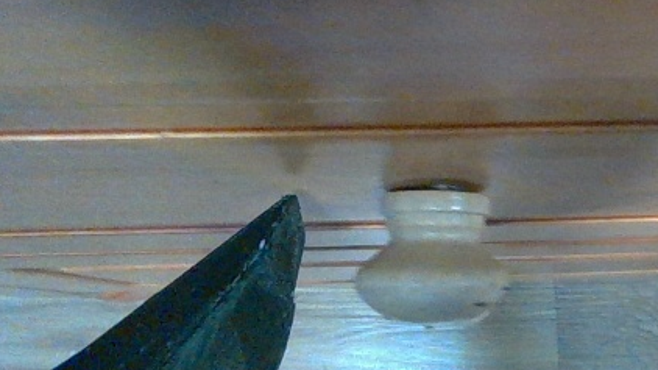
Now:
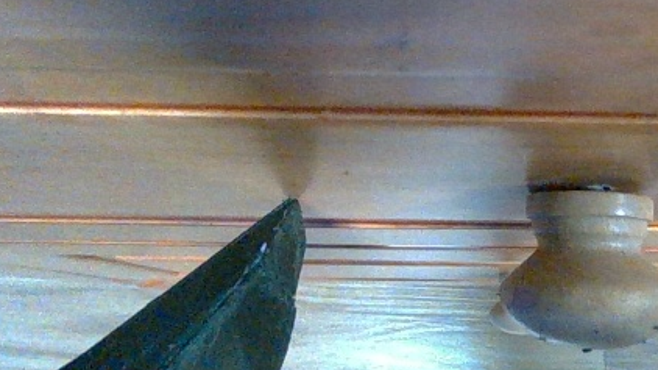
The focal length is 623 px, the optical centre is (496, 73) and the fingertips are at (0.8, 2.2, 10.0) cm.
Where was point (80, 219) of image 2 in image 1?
[40, 233]
